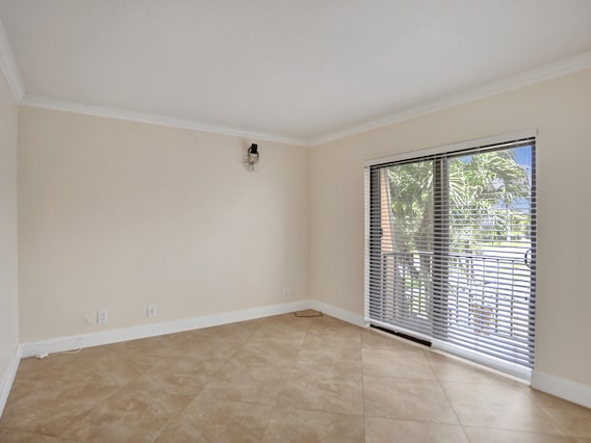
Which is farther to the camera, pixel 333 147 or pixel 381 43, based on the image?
pixel 333 147

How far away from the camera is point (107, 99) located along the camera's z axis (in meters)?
3.17

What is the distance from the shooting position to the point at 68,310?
10.7 ft

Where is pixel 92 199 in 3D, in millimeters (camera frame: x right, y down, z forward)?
(-2046, -226, 3369)

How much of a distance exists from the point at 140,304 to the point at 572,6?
418 centimetres

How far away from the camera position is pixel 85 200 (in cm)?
334

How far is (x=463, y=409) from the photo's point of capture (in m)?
2.32

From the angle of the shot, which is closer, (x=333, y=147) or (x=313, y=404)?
(x=313, y=404)

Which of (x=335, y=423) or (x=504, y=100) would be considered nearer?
(x=335, y=423)

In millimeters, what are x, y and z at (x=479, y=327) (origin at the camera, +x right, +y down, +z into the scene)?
(1600, 920, 2964)

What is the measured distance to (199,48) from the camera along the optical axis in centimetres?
223

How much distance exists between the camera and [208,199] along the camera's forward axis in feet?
13.3

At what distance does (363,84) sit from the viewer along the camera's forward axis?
2853mm

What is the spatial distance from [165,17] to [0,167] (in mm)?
1639

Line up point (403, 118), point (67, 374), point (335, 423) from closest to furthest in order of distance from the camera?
point (335, 423) → point (67, 374) → point (403, 118)

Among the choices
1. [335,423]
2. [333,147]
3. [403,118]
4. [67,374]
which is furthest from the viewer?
[333,147]

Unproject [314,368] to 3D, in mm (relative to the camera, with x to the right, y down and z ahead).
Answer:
(166, 1278, 2934)

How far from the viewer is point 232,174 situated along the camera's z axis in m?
4.23

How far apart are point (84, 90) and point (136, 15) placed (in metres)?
1.47

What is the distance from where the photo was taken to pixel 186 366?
2949mm

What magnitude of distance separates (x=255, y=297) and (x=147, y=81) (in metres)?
2.80

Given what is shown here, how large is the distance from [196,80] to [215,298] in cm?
251

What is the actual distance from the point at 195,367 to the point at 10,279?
1684 mm
